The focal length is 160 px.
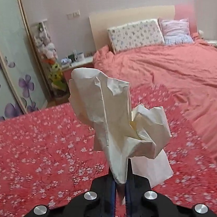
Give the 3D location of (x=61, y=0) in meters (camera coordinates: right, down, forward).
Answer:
(-0.649, -1.461, 1.776)

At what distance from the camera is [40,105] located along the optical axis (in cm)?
203.9

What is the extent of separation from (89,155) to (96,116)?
204mm

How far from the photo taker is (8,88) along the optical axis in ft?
4.732

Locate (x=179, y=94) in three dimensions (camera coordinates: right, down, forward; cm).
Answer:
(39.7, -8.3, 85.3)

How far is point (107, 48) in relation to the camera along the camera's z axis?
1.926 metres

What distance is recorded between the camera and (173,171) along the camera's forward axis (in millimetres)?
220

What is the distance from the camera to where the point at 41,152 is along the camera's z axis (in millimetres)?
324

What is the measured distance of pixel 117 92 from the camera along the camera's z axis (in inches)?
4.32

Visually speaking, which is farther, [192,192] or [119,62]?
[119,62]

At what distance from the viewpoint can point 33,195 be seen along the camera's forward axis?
232mm

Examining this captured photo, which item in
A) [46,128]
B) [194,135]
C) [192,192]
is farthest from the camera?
[46,128]

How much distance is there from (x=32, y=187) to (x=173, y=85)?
95.0 centimetres

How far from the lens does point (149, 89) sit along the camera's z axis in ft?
1.480

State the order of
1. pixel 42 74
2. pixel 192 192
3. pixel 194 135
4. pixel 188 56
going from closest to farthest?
pixel 192 192
pixel 194 135
pixel 188 56
pixel 42 74

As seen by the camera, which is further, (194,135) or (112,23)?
(112,23)

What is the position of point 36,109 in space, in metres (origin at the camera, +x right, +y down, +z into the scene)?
(-0.913, -0.002, 1.920)

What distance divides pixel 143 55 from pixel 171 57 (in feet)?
1.008

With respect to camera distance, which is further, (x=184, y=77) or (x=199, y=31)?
(x=199, y=31)

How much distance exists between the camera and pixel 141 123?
119 millimetres

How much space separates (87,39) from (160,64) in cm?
119.4

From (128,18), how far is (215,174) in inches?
83.13

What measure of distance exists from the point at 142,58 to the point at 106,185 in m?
1.583
